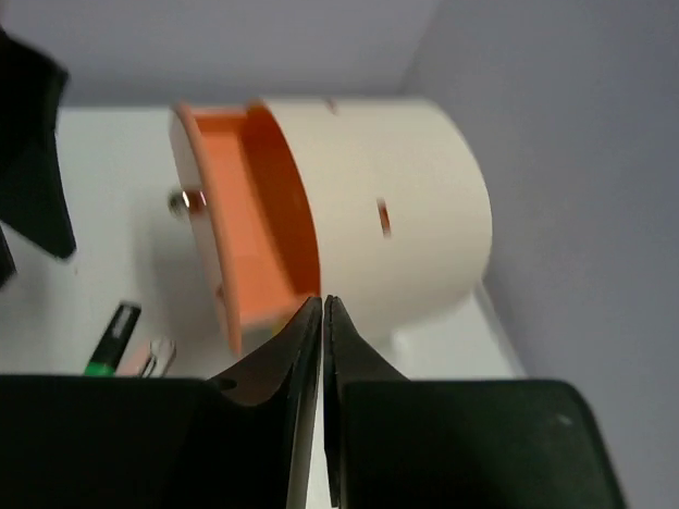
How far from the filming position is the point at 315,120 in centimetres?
33.4

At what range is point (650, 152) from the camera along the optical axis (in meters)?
0.411

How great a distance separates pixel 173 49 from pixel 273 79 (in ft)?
0.519

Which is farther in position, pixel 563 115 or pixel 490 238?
pixel 563 115

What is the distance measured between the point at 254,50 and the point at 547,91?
1.366 ft

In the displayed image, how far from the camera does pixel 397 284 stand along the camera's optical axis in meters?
0.332

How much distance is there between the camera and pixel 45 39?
543mm

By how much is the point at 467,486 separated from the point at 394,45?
2.536ft

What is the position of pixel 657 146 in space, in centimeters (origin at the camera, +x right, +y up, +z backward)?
(30.6, 10.4, -40.4)

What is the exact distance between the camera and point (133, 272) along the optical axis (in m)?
0.485

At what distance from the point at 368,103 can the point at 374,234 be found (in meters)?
0.146

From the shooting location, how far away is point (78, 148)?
0.549 m

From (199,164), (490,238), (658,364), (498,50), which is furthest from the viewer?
(498,50)

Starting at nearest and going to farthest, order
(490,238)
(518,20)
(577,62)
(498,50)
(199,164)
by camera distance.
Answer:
(199,164) < (490,238) < (577,62) < (518,20) < (498,50)

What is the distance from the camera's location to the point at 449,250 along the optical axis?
34.2 centimetres

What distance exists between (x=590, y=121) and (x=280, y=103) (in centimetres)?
34.6

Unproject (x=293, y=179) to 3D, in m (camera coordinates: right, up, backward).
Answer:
(-0.039, 0.063, -0.364)

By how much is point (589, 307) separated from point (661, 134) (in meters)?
0.195

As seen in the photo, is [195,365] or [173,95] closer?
[195,365]

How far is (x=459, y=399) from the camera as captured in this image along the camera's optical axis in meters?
0.033

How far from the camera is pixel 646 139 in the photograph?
1.351 ft

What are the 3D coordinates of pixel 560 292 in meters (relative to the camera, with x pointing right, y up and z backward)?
(0.271, -0.046, -0.517)

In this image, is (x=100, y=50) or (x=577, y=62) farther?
(x=100, y=50)
